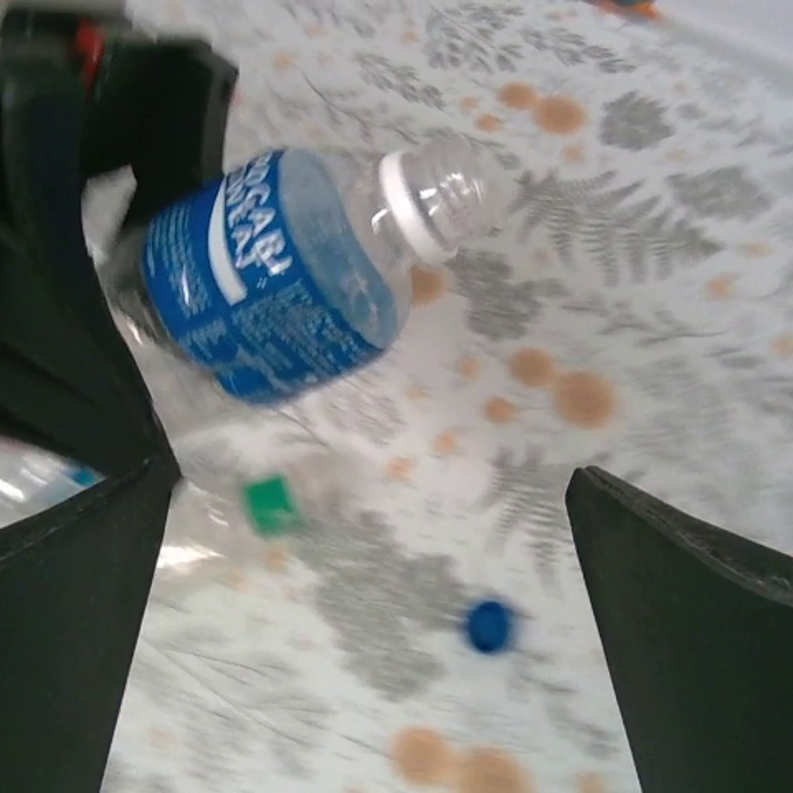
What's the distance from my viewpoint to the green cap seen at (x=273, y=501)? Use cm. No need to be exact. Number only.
38
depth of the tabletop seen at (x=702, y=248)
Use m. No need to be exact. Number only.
0.47
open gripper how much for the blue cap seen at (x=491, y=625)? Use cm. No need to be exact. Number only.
3
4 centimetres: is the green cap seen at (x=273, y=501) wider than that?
no
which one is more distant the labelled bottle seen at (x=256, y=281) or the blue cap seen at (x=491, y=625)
blue cap
